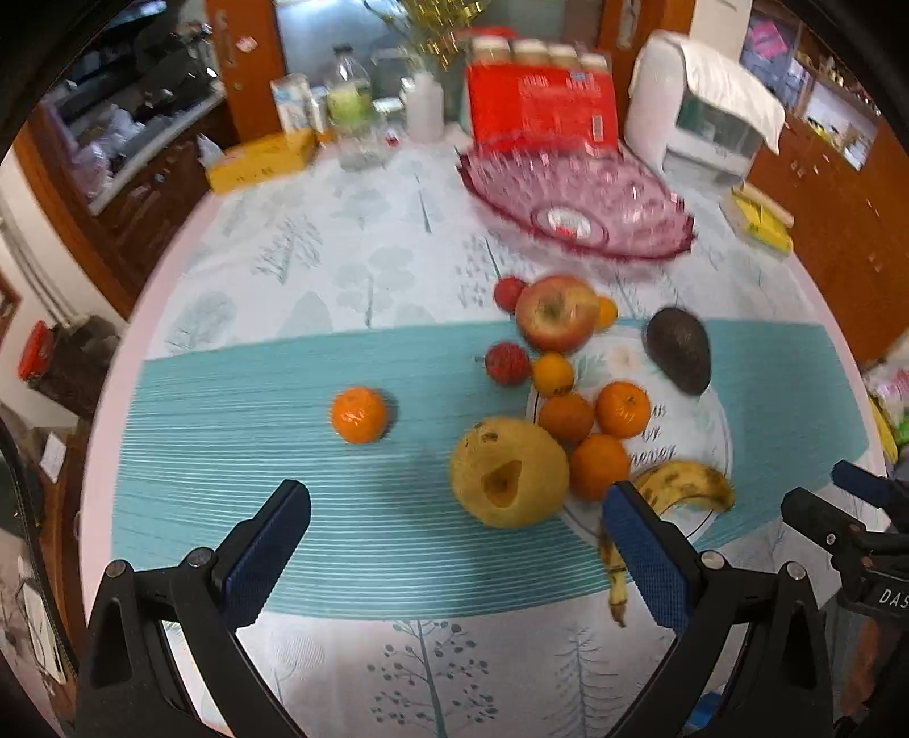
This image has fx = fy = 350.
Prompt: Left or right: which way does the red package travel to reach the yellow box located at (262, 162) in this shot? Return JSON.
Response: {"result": "left"}

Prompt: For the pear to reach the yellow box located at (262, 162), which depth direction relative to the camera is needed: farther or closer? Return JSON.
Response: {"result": "farther"}

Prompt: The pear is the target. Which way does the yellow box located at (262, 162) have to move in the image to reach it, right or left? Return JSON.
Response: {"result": "right"}

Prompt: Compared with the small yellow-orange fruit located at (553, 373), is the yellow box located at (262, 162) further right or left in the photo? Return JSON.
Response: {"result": "left"}

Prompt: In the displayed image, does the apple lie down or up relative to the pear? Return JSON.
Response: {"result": "up"}

